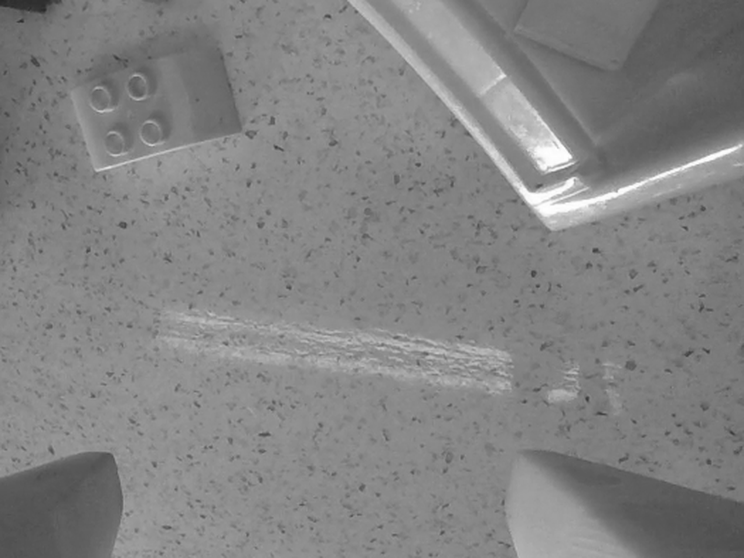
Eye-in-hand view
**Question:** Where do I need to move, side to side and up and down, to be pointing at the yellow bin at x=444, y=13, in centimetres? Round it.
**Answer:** right by 3, up by 7

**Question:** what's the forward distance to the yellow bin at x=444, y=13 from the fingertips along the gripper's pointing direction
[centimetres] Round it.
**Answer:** 9

